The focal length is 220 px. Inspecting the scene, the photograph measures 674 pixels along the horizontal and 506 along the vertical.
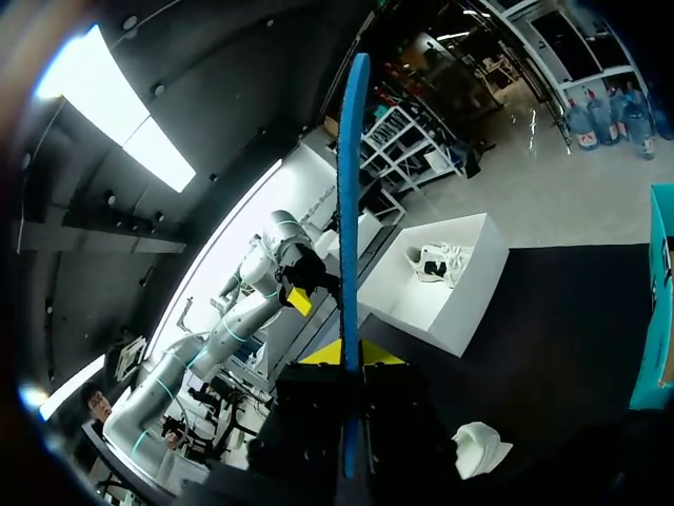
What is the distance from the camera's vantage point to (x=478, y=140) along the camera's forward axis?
274.0 centimetres

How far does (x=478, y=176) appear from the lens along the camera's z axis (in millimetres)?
2432

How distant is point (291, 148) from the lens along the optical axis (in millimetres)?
4378

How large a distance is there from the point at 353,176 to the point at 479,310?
18.52 inches

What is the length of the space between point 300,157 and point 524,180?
173.04 inches

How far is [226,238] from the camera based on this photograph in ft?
13.369

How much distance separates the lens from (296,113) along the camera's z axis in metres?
3.907

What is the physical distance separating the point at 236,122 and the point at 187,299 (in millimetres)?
3093

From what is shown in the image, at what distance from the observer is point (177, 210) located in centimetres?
318.1

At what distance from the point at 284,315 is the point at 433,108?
3433 mm

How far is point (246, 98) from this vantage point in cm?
256.7

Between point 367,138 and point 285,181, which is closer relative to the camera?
point 367,138

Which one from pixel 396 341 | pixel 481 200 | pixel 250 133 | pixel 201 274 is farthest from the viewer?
pixel 201 274

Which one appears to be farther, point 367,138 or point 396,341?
point 367,138

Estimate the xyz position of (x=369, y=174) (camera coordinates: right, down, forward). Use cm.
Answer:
(33.6, -176.2, 435.3)

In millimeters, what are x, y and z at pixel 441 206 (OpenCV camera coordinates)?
(1203, -722, 2769)

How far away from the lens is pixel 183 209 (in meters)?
3.379

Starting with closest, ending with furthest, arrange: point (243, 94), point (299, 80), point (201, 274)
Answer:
point (243, 94) → point (299, 80) → point (201, 274)

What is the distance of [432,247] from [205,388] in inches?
211.84

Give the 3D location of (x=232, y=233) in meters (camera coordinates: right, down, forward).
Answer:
(-2.518, -0.541, 4.111)

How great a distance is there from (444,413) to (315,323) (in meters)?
1.017

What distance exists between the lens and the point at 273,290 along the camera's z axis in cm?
55.5

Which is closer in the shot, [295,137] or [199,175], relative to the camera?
[199,175]
